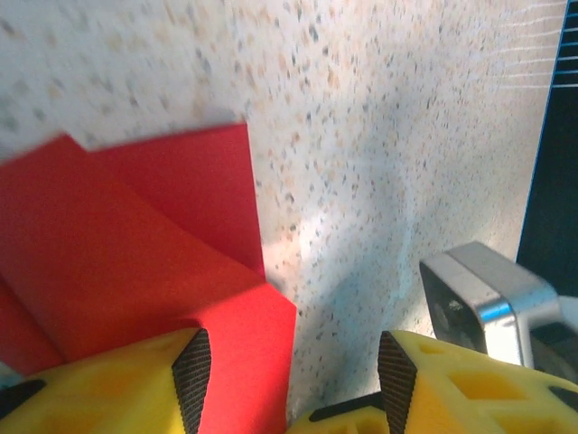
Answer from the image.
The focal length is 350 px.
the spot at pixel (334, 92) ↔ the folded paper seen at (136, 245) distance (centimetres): 8.4
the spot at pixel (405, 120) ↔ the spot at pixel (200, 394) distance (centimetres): 14.3
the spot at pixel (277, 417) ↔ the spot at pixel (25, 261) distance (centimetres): 10.7
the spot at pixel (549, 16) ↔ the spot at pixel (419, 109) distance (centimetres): 32.7
